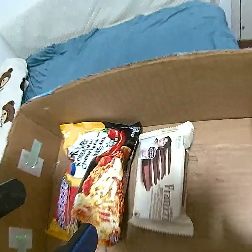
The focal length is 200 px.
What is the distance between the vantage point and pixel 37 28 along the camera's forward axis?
1.304m

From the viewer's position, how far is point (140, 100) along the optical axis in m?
0.229

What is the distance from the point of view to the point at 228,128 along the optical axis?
20.8 cm

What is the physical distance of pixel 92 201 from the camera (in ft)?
0.675

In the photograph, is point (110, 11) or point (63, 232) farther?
point (110, 11)

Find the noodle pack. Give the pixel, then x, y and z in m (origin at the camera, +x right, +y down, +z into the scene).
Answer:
(94, 178), at (-0.036, 0.056, 0.217)

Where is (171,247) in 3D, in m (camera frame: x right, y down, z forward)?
(0.042, 0.121, 0.171)

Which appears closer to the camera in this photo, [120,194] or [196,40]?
[120,194]

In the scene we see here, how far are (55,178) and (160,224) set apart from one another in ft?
0.648

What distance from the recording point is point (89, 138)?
256mm

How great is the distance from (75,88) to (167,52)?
739 millimetres

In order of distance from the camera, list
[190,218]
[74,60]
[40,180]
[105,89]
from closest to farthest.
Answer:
[190,218] < [105,89] < [40,180] < [74,60]

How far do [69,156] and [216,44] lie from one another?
0.781m

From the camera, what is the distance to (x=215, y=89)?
190mm

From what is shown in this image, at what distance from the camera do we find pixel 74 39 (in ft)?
4.385

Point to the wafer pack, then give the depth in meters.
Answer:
[160,178], 0.189 meters

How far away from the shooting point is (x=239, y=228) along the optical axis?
0.152 meters

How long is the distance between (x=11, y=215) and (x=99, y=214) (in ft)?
0.449

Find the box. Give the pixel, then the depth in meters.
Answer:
(150, 93), 0.216 meters

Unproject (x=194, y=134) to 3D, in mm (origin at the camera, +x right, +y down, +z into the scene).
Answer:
(78, 9, 222)
